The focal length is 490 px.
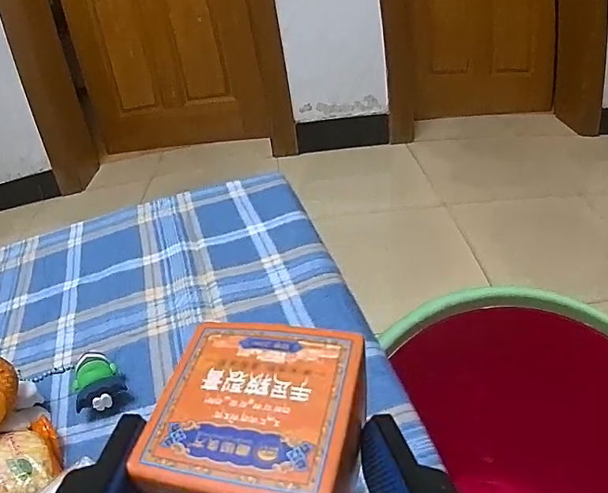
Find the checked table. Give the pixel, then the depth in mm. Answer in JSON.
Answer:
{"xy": [126, 267], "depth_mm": 355}

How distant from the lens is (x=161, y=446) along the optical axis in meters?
0.090

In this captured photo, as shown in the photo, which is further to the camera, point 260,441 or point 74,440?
point 74,440

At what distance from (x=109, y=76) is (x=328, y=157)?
3.312 ft

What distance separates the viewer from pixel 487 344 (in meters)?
0.328

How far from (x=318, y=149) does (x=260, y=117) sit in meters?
0.298

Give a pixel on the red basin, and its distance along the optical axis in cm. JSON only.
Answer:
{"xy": [553, 455], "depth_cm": 34.8}

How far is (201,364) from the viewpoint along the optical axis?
0.359ft

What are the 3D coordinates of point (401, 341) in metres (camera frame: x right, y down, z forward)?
(0.063, 0.059, 0.300)

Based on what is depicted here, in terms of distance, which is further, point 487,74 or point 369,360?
point 487,74

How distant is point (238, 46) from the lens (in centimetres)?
177.2

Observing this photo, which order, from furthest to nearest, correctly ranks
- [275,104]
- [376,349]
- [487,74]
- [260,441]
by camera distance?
1. [487,74]
2. [275,104]
3. [376,349]
4. [260,441]

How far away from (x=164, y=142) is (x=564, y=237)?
1626 mm

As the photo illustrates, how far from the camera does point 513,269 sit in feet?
3.817

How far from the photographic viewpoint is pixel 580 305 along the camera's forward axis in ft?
0.969

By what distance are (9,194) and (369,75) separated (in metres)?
1.552

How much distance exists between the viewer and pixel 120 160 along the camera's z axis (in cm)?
203.0

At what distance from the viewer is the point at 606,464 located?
29.3cm

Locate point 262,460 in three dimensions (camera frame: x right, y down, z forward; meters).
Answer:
(-0.008, 0.042, 0.088)
